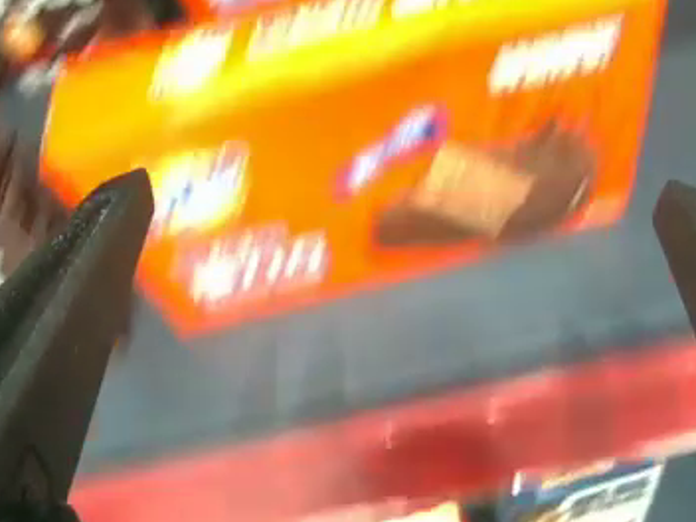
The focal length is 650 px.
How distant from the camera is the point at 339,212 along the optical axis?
0.709 ft

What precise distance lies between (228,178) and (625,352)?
141mm

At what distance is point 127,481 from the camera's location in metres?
0.228

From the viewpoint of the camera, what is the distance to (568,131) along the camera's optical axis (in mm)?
202

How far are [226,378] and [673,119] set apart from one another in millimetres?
210

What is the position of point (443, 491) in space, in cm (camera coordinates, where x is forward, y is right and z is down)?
(23.1, 3.4, 8.1)

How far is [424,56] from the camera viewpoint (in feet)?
0.564

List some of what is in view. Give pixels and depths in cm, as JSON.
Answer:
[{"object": "red strip", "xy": [511, 445], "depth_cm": 22.3}, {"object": "orange box", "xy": [374, 129], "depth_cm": 19.0}]

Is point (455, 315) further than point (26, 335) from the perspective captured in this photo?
Yes

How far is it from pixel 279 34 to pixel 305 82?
0.017 m

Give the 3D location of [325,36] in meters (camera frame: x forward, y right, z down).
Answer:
(0.174, -0.006, -0.061)

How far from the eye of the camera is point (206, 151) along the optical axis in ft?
0.604

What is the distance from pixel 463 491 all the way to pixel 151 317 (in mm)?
137

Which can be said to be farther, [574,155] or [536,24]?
[574,155]

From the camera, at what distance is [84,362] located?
0.093m

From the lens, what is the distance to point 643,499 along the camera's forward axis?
0.476 metres

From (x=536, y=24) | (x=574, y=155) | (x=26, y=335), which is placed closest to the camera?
(x=26, y=335)

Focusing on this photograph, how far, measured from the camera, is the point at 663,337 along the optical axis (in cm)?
21.5
